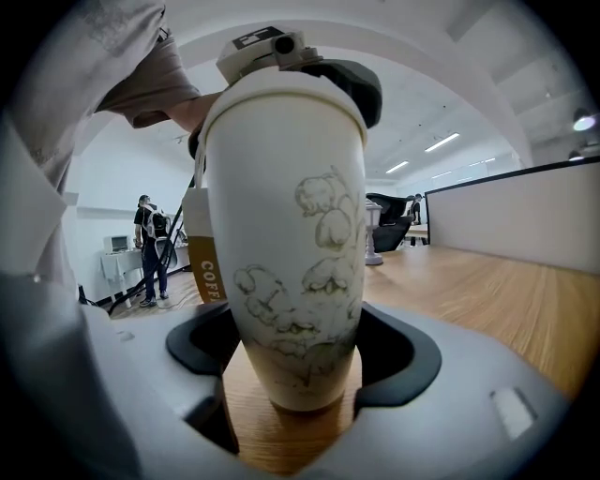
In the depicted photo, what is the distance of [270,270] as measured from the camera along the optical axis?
53mm

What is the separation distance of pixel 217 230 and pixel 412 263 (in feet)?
1.50

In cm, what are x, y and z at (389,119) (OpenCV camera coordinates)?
(243.8, -316.3, 283.1)

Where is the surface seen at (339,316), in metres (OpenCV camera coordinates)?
(0.019, 0.040, 0.062)

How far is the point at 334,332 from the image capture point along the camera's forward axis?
0.06 meters

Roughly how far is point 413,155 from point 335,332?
661.3 centimetres

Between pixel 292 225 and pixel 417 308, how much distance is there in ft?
0.75

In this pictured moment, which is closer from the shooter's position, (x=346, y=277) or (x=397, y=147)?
(x=346, y=277)

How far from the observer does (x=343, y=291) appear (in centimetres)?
6.0

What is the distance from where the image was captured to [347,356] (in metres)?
0.07

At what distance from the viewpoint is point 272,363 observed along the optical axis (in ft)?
0.21

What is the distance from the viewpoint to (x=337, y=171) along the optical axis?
0.05m

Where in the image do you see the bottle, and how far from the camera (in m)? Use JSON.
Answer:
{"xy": [280, 187], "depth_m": 0.048}

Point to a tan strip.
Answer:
[207,268]

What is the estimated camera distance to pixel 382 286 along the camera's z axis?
0.24m

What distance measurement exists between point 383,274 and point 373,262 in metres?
0.08

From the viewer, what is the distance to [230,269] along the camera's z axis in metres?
0.06

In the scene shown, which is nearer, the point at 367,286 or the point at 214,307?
the point at 214,307

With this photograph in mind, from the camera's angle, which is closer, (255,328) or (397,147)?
(255,328)
